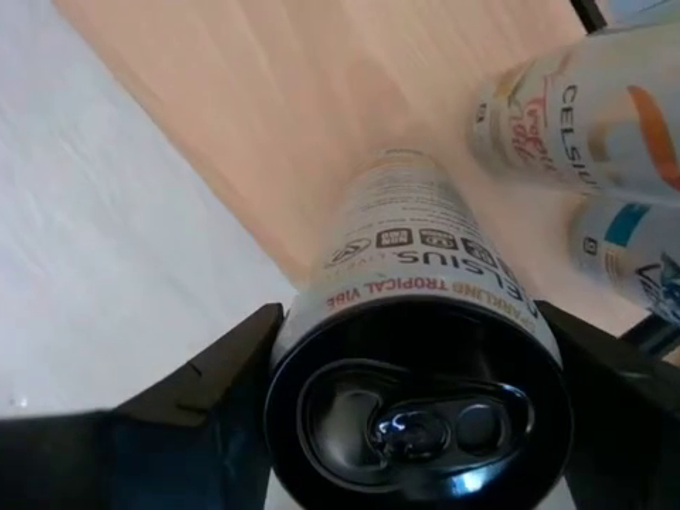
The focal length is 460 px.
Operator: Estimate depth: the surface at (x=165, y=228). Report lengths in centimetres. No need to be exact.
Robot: It's roughly 29 cm from the lens.
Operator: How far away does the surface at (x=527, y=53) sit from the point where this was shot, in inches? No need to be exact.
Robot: 9 in from the camera.
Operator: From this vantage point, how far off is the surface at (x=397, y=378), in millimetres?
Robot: The depth is 76 mm.
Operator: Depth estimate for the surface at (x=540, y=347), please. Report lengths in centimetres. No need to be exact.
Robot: Depth: 7 cm.
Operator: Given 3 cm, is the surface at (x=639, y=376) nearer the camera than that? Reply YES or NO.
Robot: NO.
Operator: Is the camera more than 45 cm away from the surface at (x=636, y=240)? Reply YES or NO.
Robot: NO.
